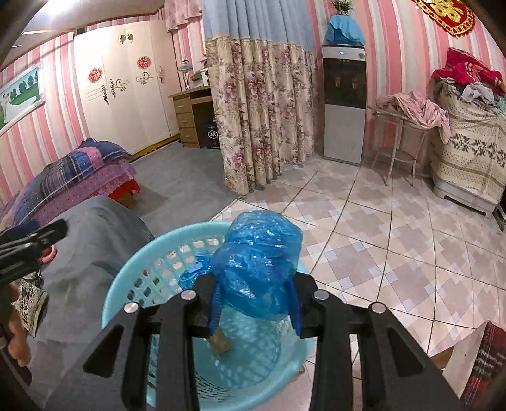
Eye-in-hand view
[request] width of the blue plastic bag @ (x=253, y=267) in cm?
[reply] 4.4 centimeters
[request] Is the blue plastic bag @ (x=253, y=267) or the light blue basket the nearer one?
[reply] the blue plastic bag
